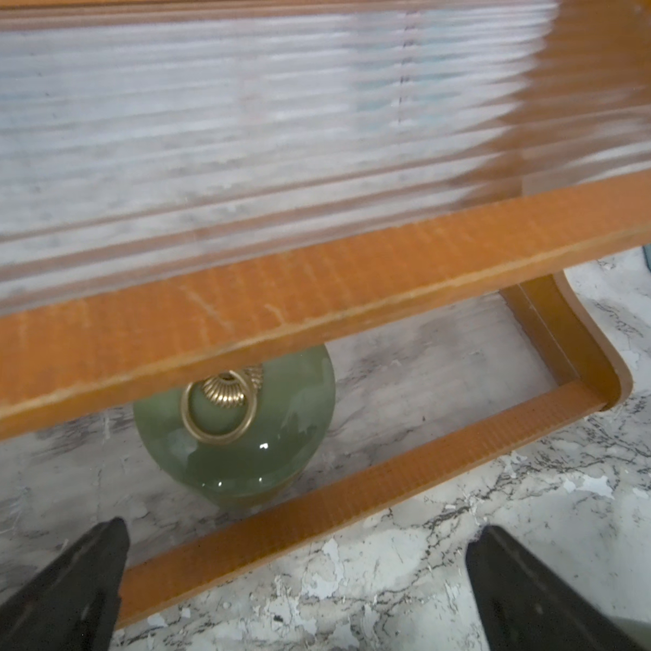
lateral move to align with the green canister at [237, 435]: 0.7 inches left.
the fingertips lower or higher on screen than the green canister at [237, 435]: Lower.
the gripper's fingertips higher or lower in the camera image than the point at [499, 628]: Higher.
